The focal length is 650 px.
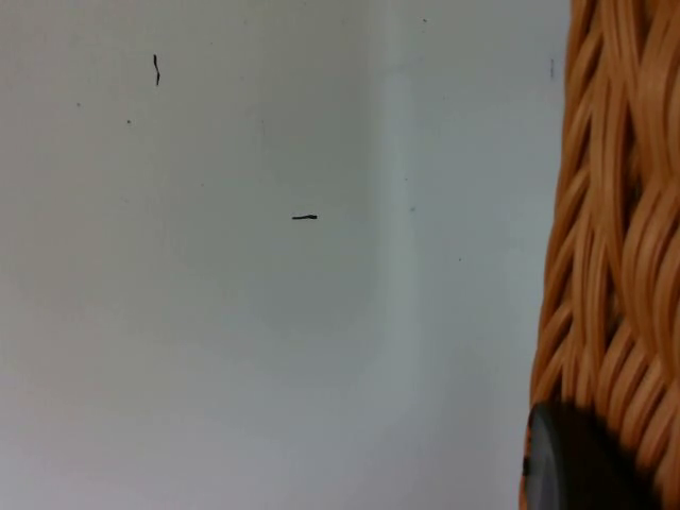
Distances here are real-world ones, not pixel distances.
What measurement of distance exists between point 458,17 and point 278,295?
19.1 centimetres

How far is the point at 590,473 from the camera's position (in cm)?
11.7

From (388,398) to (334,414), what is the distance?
37 mm

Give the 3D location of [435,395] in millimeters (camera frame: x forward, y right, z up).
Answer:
(411, 57, -82)

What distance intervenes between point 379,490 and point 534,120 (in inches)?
9.87

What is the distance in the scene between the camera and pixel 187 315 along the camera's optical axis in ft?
1.097

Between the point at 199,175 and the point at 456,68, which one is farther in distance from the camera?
the point at 456,68

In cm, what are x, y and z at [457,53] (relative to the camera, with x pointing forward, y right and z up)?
(38.2, 6.6, 12.4)

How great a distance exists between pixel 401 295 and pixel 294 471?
11.9 cm

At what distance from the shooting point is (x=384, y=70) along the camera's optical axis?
1.189 feet

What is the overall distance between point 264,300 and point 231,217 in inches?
1.91

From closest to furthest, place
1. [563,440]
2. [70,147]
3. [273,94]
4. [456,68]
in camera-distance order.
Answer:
[563,440]
[70,147]
[273,94]
[456,68]

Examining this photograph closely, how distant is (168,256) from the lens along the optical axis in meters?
0.326

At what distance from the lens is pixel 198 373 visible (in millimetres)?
341

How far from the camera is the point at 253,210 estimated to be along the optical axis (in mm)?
341

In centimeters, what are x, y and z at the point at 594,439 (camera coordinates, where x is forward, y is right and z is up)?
(12.5, 4.7, -3.3)

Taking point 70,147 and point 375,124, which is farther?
point 375,124

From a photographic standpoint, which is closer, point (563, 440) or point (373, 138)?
point (563, 440)

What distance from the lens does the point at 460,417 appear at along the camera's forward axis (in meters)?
0.423

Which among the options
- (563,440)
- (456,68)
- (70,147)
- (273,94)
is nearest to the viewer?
(563,440)

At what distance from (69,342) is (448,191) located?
8.88 inches

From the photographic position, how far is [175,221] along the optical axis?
32.4cm

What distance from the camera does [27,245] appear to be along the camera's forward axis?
297 mm
